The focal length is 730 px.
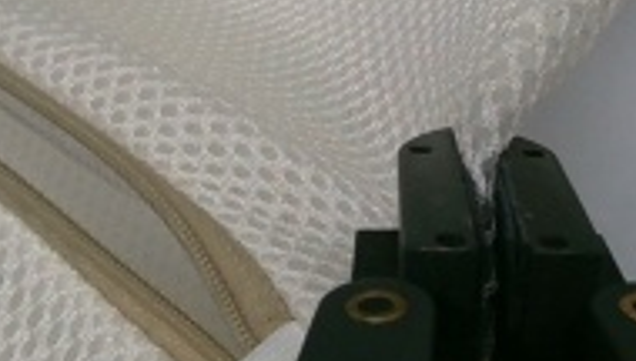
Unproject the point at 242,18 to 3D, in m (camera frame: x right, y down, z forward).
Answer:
(-0.016, -0.036, 0.164)

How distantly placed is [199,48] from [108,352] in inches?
2.75

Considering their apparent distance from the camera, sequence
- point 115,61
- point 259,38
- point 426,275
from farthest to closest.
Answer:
point 259,38 → point 115,61 → point 426,275

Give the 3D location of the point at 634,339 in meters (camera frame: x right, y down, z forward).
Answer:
(0.029, 0.014, 0.063)

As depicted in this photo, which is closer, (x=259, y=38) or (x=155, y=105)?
(x=155, y=105)

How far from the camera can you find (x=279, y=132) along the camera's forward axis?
0.120m

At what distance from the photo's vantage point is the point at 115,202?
12.1 cm

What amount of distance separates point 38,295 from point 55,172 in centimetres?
2.6

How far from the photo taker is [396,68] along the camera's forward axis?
14.3 centimetres

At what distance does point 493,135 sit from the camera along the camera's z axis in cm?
10.6

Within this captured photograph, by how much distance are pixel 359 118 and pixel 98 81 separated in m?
0.046

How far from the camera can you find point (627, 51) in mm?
153

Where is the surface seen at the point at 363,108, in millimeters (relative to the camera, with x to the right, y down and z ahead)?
(9, -14, 137)

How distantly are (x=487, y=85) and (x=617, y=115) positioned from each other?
5.2cm

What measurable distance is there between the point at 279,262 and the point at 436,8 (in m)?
0.073

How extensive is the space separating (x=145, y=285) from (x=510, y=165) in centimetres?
5.6

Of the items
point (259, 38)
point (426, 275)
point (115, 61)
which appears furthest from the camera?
point (259, 38)

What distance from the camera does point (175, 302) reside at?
109 mm

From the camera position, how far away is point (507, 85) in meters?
0.107

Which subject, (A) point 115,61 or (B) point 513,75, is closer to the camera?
(B) point 513,75

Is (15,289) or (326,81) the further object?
(326,81)

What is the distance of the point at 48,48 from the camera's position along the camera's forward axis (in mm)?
140

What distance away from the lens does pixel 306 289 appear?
100mm
